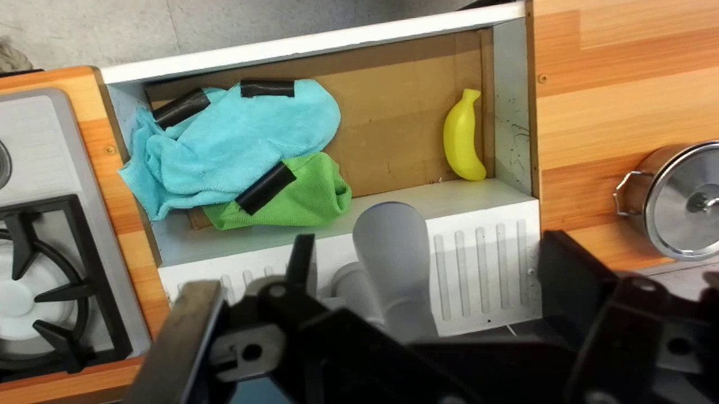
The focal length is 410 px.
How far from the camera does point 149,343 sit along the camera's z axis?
0.348 metres

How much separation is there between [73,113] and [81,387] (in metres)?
0.234

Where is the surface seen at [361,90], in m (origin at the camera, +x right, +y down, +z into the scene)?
(0.002, -0.106, 0.391)

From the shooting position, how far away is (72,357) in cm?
31.6

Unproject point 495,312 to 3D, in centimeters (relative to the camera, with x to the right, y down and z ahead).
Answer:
(12.3, 10.0, 37.2)

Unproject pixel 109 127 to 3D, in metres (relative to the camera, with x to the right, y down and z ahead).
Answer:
(-0.183, -0.054, 0.303)

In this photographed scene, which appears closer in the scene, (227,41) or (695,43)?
(695,43)

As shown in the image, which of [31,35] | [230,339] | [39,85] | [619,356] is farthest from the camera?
[31,35]

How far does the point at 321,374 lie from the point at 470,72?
35.9 cm

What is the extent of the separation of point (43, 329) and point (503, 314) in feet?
1.221

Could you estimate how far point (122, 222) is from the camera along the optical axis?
0.324m

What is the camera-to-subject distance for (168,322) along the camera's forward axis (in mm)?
100

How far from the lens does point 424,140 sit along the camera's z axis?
0.414 metres

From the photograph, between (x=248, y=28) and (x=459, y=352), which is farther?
(x=248, y=28)

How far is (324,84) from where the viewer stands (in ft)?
1.265

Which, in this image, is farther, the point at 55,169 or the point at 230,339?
the point at 55,169

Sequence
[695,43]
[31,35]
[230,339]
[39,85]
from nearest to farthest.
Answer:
[230,339] < [39,85] < [695,43] < [31,35]

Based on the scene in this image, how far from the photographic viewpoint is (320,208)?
0.337m

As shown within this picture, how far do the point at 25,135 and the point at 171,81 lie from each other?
124 mm

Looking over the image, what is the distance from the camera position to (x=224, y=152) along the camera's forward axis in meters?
0.354

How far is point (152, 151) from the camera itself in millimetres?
345

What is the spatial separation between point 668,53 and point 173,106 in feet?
1.323

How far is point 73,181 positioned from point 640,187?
43.1 cm
